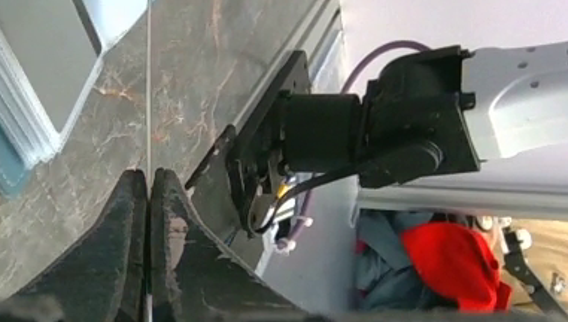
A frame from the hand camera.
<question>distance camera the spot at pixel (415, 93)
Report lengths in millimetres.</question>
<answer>The spot at pixel (415, 93) sits about 462 mm away.</answer>
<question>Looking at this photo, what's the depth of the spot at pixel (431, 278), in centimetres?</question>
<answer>84.3 cm.</answer>
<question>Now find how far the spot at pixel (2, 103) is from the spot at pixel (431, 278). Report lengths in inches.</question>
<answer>I'd say 27.9 in.</answer>
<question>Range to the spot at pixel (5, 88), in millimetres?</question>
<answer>That's 204 mm.</answer>
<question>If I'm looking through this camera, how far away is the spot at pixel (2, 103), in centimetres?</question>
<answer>I'd estimate 20.7 cm.</answer>
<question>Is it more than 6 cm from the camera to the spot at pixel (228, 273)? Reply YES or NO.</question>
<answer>YES</answer>
